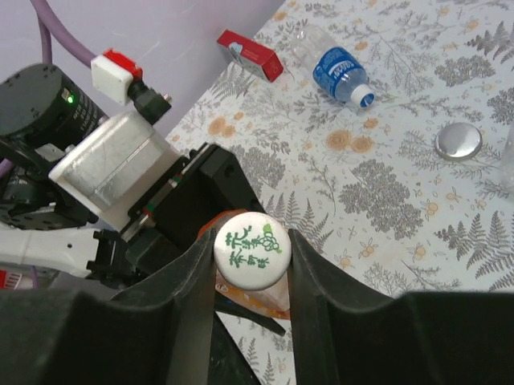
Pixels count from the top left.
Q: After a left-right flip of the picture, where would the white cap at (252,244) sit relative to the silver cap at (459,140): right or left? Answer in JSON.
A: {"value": "right"}
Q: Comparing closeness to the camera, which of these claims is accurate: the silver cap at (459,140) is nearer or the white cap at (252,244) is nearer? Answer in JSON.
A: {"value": "the white cap is nearer"}
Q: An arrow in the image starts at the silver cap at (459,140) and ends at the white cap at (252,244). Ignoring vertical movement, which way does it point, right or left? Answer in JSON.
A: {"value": "left"}
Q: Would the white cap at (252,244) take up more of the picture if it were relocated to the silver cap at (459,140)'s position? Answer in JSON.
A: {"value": "no"}
